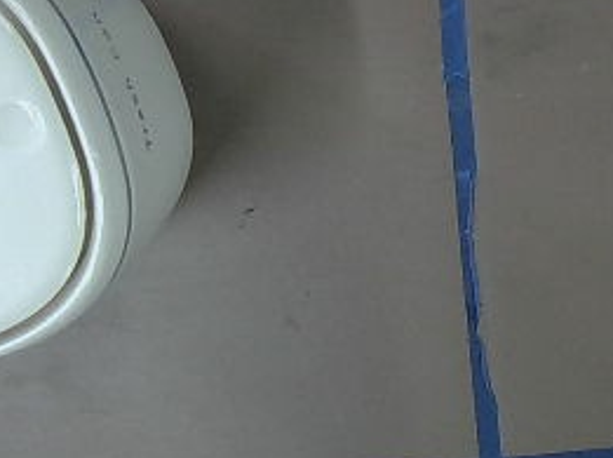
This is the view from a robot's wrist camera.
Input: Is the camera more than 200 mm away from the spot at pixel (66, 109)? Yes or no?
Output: Yes
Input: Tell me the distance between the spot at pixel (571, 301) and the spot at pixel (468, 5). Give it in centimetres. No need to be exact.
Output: Around 14 cm, point to point.
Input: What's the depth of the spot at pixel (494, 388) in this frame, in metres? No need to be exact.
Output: Roughly 0.48 m from the viewpoint.
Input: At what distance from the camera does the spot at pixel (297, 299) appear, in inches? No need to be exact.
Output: Somewhere near 19 in.
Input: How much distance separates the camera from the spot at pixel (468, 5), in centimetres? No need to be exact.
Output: 44 cm, roughly.
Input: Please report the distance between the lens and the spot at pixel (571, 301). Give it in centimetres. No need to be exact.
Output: 46 cm or so.
